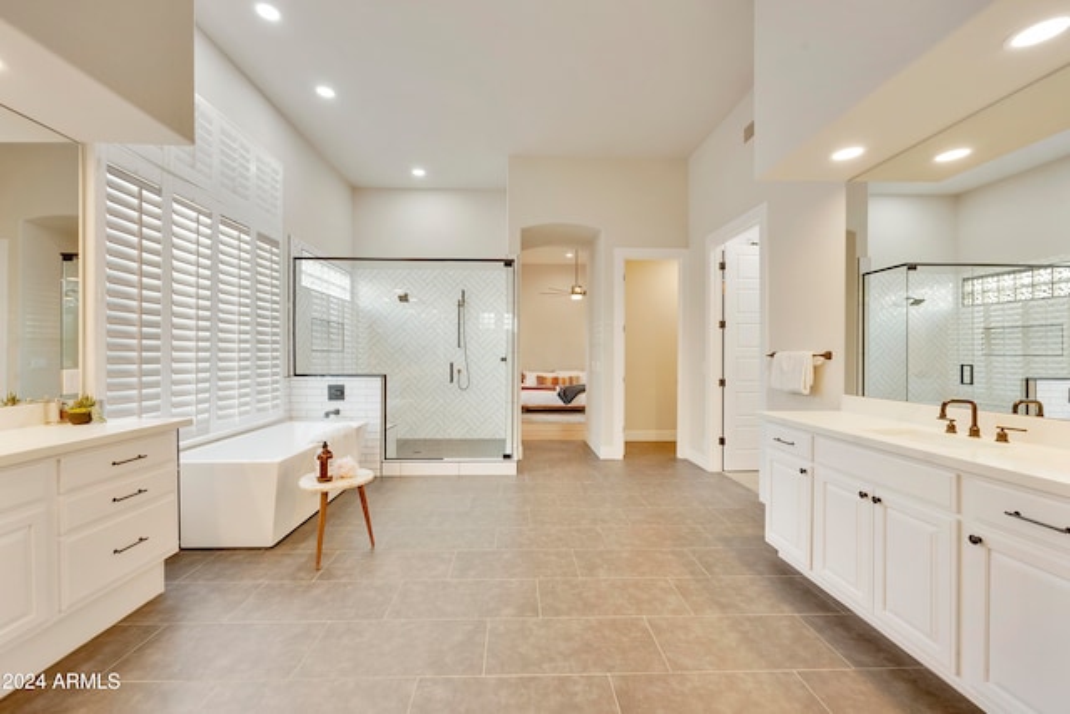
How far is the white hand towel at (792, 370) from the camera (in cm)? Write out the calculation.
Endpoints: (769, 373), (814, 373)
Physical size ≈ 29.7 cm
Apparent size = 814 - 769 = 45 px
Focal length ≈ 460 px
Distance from the camera = focal length × physical size / apparent size = 460 × 29.7 / 45 = 303.6 cm
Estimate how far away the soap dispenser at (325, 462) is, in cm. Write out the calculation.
Endpoints: (323, 441), (326, 482)
Physical size ≈ 24.2 cm
Apparent size = √((326 - 323)² + (482 - 441)²) = 41 px
Distance from the camera = focal length × physical size / apparent size = 460 × 24.2 / 41 = 271.5 cm
